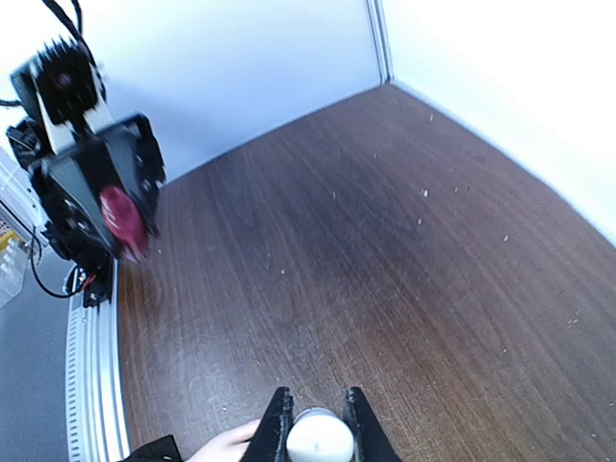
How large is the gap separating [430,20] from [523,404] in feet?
2.105

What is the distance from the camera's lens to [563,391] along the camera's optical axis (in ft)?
0.798

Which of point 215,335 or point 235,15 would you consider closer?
point 215,335

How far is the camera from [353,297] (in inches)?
15.33

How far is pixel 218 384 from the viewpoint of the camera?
354 mm

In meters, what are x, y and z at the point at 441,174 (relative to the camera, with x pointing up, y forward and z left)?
(0.086, 0.487, -0.204)

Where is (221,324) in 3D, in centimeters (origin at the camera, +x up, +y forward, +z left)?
(-12.7, 40.9, 12.0)

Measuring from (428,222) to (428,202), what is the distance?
1.53 inches

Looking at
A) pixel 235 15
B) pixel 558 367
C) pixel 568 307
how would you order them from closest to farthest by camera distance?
pixel 558 367 → pixel 568 307 → pixel 235 15

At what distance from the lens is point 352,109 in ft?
2.226

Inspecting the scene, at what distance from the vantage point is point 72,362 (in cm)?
41.2

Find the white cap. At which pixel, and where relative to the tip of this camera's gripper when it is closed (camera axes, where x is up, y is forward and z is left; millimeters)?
[318, 438], offset (7, -28, 0)

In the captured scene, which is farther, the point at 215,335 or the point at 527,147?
the point at 527,147

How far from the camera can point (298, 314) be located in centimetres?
39.4

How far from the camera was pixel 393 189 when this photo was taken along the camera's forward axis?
492 millimetres

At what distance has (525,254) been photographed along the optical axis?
1.180 feet

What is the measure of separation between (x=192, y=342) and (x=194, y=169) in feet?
1.323

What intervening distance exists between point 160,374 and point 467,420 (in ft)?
1.235
